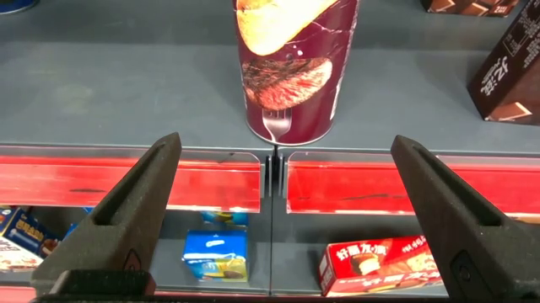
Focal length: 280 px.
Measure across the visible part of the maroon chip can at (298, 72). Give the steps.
True span ≈ 6.0 cm
Edges: (241, 72), (342, 72)
Span in the image = 342 − 241 = 101 px
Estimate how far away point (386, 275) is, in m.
0.419
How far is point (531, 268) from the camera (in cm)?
6.5
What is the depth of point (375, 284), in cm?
44.2
